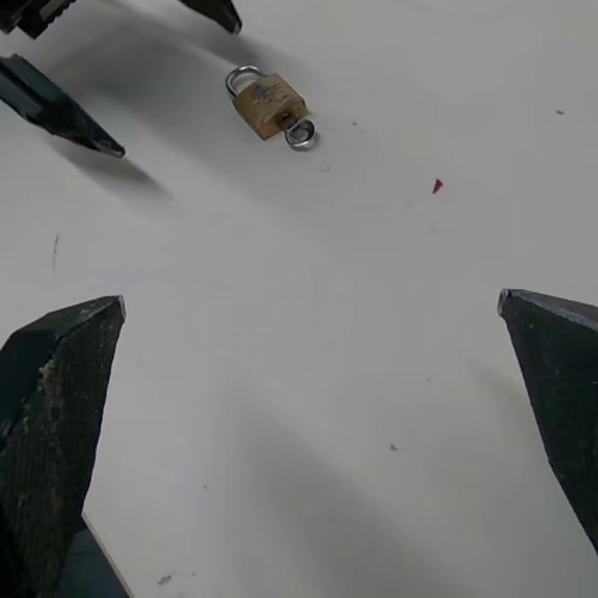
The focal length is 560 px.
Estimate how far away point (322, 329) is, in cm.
18.2
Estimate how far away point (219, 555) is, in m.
0.15
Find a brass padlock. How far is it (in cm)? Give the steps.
Pixel: (268, 103)
Edge pixels: (252, 127), (291, 88)
Apparent size = sqrt((291 - 252)^2 + (127 - 88)^2) = 55 px
Actual size: about 2.3 cm
Depth = focal length * actual size / apparent size = 560 * 2.3 / 55 = 23.4 cm
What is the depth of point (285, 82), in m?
0.23
